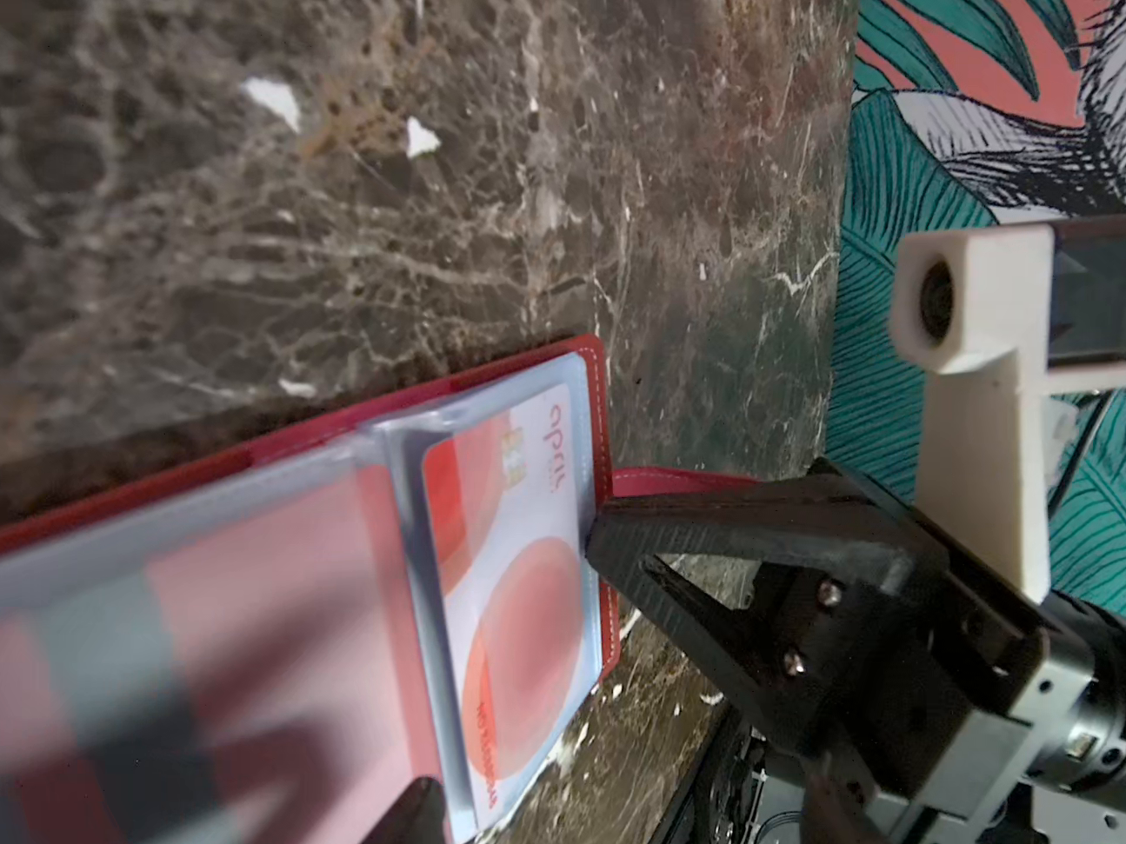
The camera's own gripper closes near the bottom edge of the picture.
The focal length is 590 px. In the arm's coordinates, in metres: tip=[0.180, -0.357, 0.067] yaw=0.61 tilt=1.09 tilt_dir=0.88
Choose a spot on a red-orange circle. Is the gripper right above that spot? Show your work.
Red-orange circle: pixel (526, 646)
Spot straight below the gripper: (415, 727)
Offset right in the image ~ 0.035 m
Offset up in the image ~ 0.000 m
Image right, in the arm's axes = (cos(yaw), sin(yaw)) = (cos(0.61), sin(0.61)) = (0.820, 0.573)
Image up, in the arm's axes = (-sin(yaw), cos(yaw)) = (-0.573, 0.820)
Move = offset right * image right + offset up * image up = 0.035 * (0.820, 0.573) + 0.000 * (-0.573, 0.820) = (0.029, 0.020) m
Target = tip + move = (0.180, -0.357) + (0.029, 0.020) = (0.209, -0.337) m
Distance to move = sqrt(0.029**2 + 0.020**2) = 0.035 m
Lined up (within 0.02 m)? 0.035 >= 0.02, so no
